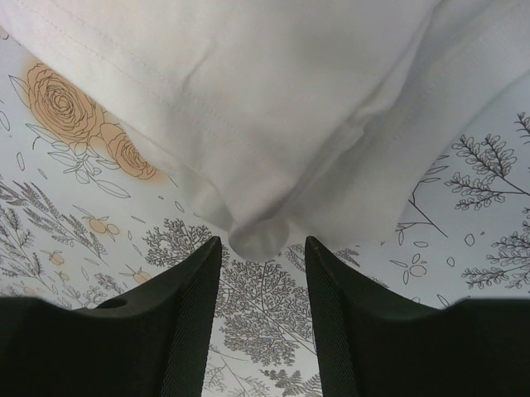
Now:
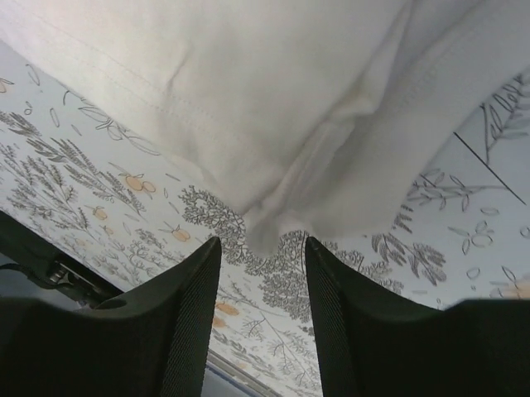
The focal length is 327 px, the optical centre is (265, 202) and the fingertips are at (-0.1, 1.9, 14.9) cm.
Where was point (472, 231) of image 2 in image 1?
[409, 263]
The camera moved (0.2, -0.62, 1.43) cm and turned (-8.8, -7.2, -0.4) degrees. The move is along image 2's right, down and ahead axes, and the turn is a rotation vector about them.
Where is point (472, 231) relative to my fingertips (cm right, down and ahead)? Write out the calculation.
In image 1: (409, 263)
Lens distortion: small
Without the rotation = (409, 263) rotated by (8.8, 7.2, 0.4) degrees = (458, 216)
Disparity in y = 216 − 231 = -15 px
Pixels from centre = 216 − 202 = 14 px
Depth = (focal length × move down − pixels from centre × move ahead) ÷ disparity = (327 × (-0.62) − 14 × 1.43) ÷ (-15) = (-202.74 − 20.02) ÷ (-15) = -222.76 ÷ (-15) = 14.9 cm
Right of the camera ≈ 9.6 cm
Down from the camera ≈ 1.4 cm
From the fingertips = (right, down, depth) − fingertips = (9.6, 1.4, 14.9) − (-0.1, 1.9, 14.9) = (9.7, -0.5, 0.0) cm
Between the fingers? no
